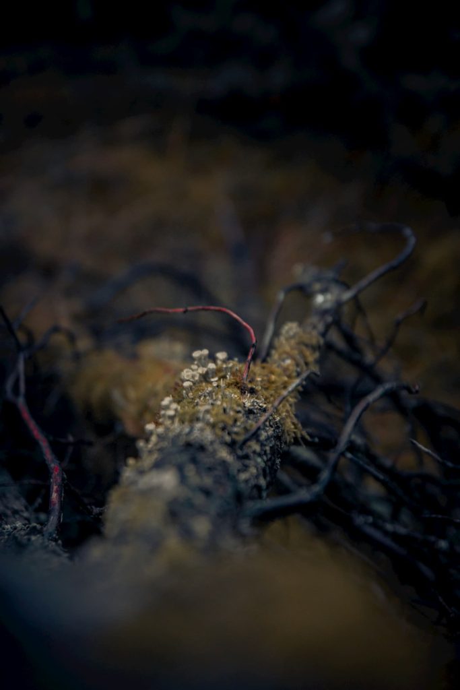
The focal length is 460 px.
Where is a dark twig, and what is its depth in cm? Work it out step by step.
Position in the image: (335, 459)
Edge pixels: (259, 515), (399, 381)
Size in pixels = √((399 − 259)² + (515 − 381)²) = 194 px
Real size ≈ 8.0 cm
Depth = focal length × real size ÷ size in pixels = 460 × 8.0 ÷ 194 = 19.0 cm
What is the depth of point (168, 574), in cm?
15.8
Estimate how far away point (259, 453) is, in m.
0.200
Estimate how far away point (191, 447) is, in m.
0.189
